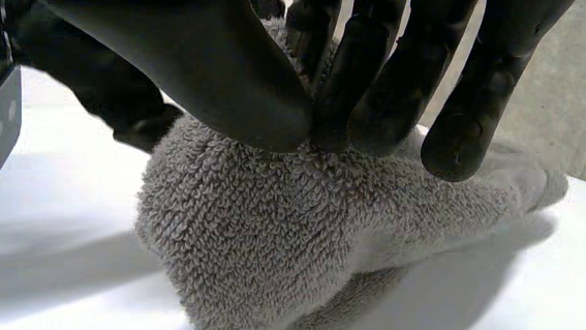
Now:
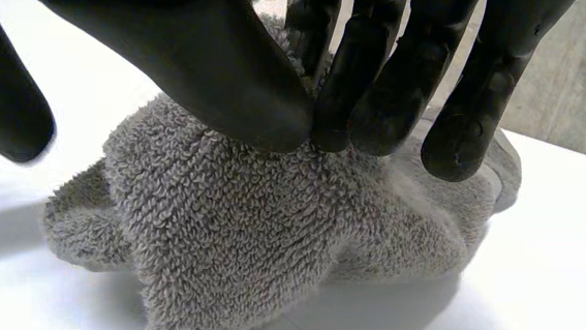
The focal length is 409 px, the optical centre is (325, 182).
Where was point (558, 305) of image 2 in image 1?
out of view
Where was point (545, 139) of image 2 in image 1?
[578, 176]
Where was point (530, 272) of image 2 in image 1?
[570, 318]
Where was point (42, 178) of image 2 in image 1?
[93, 207]
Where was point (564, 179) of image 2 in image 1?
out of view
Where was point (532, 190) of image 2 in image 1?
[568, 231]
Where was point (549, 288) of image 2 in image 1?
out of view
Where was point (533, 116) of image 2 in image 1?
[566, 152]
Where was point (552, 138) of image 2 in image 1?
out of view
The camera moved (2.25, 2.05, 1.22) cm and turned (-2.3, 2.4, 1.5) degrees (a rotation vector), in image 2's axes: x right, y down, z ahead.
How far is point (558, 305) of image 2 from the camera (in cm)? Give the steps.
Match in image 1: out of view, so can't triangulate
Estimated depth ~ 32.9 cm
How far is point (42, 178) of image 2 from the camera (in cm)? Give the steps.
Match in image 1: (93, 207)
Lens distortion: small
Without the rotation = (93, 207) rotated by (2.3, -2.4, -1.5) degrees = (71, 197)
Parallax in x = 71 - 42 = 29 px
Pixels from centre = 71 - 325 = -254 px
Depth = (focal length * move right - pixels from centre * move ahead) / parallax = (409 * 2.25 - (-254) * 1.22) / 29 = (920.25 - (-309.88)) / 29 = 1230.13 / 29 = 42.4 cm
